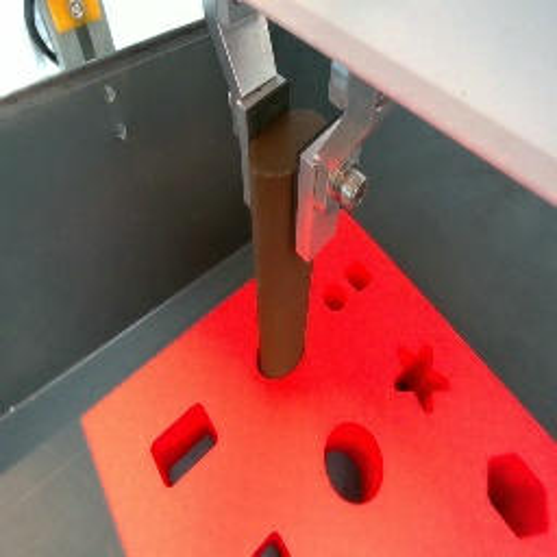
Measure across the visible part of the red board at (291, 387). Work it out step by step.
Physical size ≈ 25.3 cm
Opposite edges: (118, 387), (503, 387)
Size in pixels = 503 − 118 = 385 px
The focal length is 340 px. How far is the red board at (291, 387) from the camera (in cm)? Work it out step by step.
Depth = focal length × physical size ÷ size in pixels = 340 × 25.3 ÷ 385 = 22.3 cm
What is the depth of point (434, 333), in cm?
24.1
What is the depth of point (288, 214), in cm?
13.2
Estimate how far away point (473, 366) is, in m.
0.23
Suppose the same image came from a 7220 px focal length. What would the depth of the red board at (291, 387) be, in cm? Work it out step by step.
Depth = focal length × physical size ÷ size in pixels = 7220 × 25.3 ÷ 385 = 474.5 cm
